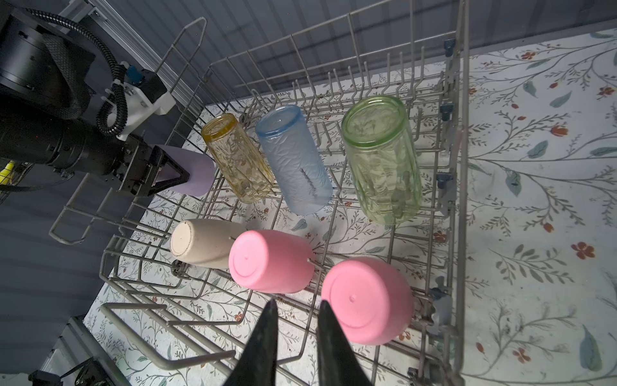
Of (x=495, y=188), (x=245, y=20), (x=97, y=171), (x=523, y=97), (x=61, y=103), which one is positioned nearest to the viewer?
(x=61, y=103)

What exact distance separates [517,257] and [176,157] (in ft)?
1.57

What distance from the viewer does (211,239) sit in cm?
31.6

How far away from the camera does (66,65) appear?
0.20m

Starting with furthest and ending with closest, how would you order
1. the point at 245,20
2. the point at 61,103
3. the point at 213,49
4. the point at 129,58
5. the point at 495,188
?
the point at 129,58 → the point at 213,49 → the point at 245,20 → the point at 495,188 → the point at 61,103

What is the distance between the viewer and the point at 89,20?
0.59 m

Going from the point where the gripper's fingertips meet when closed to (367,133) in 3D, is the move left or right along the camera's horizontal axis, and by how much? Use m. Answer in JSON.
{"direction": "right", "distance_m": 0.063}

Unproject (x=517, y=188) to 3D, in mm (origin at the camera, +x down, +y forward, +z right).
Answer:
(-1, 279, 283)

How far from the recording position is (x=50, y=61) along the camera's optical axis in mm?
194

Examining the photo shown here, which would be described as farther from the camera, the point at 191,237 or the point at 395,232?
the point at 395,232

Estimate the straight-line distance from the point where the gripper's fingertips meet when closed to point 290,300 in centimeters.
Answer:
27.0

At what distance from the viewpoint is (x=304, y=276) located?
0.28 m

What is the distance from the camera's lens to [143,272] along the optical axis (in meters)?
0.55

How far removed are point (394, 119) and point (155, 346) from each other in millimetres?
558

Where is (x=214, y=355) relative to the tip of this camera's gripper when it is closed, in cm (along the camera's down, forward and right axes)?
(9.0, 10.0, -7.7)

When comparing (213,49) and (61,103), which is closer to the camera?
(61,103)

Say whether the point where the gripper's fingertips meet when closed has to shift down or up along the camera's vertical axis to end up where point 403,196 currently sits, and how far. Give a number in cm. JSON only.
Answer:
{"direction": "up", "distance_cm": 4.3}

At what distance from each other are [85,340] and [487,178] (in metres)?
0.90

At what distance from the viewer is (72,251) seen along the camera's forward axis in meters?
0.60

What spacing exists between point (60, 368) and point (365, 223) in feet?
2.61

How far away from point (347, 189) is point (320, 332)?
311 mm

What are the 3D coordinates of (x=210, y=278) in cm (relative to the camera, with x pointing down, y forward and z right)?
(17.0, 44.0, -18.1)

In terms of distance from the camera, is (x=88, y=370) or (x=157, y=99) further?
(x=88, y=370)

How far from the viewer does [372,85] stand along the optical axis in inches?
18.62

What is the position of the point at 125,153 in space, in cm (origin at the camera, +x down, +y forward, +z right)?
(-4.2, 27.4, -22.1)

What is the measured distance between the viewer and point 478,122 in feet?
1.11

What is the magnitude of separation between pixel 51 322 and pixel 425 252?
2.992 ft
